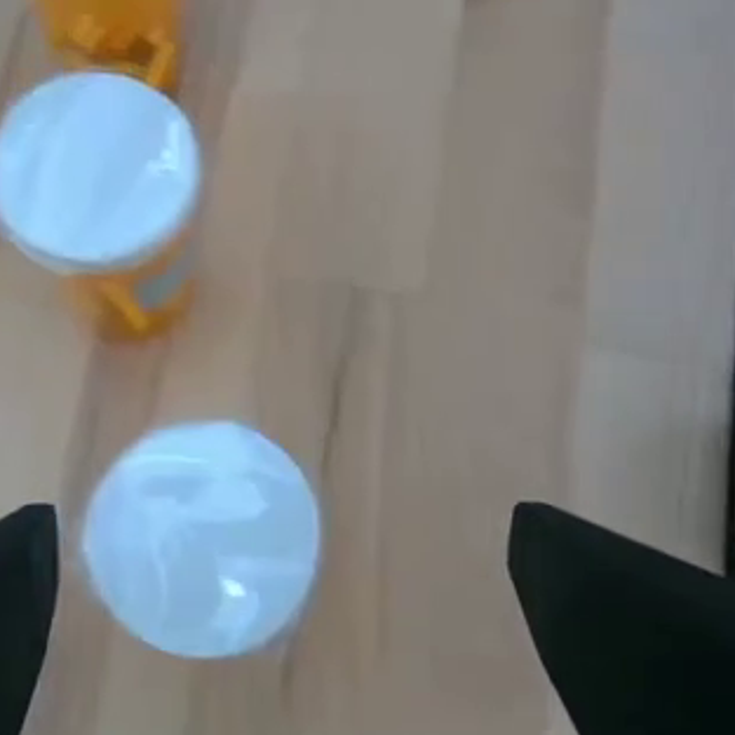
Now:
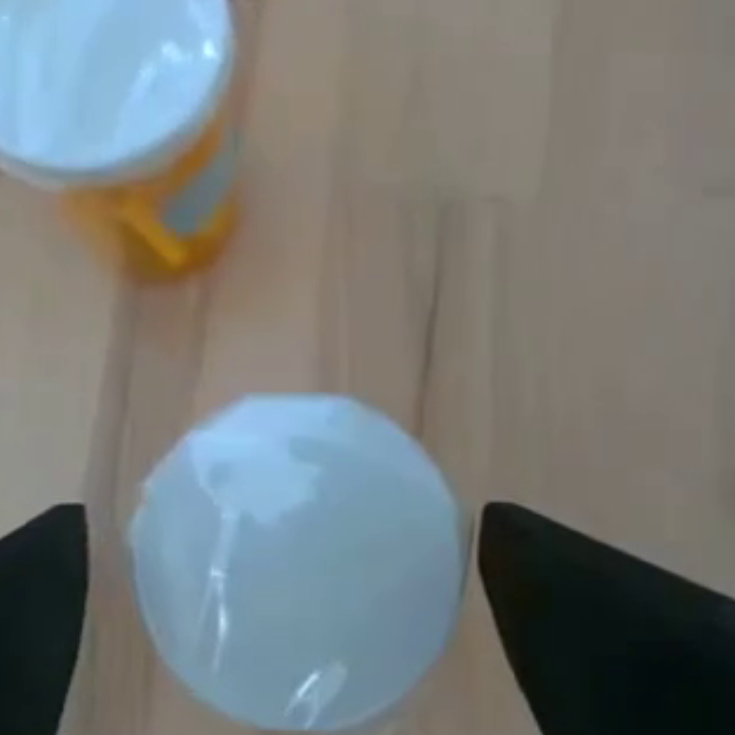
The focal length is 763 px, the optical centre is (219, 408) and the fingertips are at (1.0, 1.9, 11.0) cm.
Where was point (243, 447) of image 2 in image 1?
[172, 463]
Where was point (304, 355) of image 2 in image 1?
[237, 406]
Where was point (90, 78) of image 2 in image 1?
[95, 192]
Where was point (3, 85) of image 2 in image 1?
[30, 192]
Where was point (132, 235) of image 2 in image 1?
[112, 309]
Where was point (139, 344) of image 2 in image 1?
[106, 391]
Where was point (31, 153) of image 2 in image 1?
[49, 246]
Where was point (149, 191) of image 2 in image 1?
[131, 278]
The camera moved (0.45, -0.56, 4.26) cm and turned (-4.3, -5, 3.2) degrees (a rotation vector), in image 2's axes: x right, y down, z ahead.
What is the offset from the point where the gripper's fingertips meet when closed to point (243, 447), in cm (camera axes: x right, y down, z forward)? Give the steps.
Same point in image 1: (172, 463)
Lens distortion: small
Without the rotation = (172, 463) rotated by (4.3, 5, -3.2) degrees = (240, 406)
Shift in y = 406 - 447 = -41 px
Pixels from centre = 406 - 408 = -2 px
Depth = (focal length · move down - pixels from centre · move ahead) / shift = (763 · (-0.56) - (-2) · 4.26) / (-41) = (-427.28 - (-8.52)) / (-41) = -418.76 / (-41) = 10.2 cm
Right of the camera = (x - centre x) · depth / focal length = (243 - 219) · 10.2 / 763 = 0.3 cm
Down from the camera = (y - centre y) · depth / focal length = (447 - 408) · 10.2 / 763 = 0.5 cm
From the fingertips = (right, down, depth) - fingertips = (0.3, 0.5, 10.2) - (1.0, 1.9, 11.0) = (-0.7, -1.4, -0.8) cm
Between the fingers? maybe
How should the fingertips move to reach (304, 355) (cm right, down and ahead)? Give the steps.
Same point in image 1: (237, 406)
Lens distortion: small
Without the rotation = (237, 406) rotated by (4.3, 5, -3.2) degrees = (302, 346)
Shift in y = 346 - 355 = -9 px, too small to triangulate
Estimated depth ≈ 17.2 cm
Right of the camera = (x - centre x) · depth / focal length = (304 - 219) · 17.2 / 763 = 1.9 cm
Down from the camera = (y - centre y) · depth / focal length = (355 - 408) · 17.2 / 763 = -1.2 cm
From the fingertips = (right, down, depth) - fingertips = (1.9, -1.2, 17.2) - (1.0, 1.9, 11.0) = (0.9, -3.1, 6.2) cm
Between the fingers? no
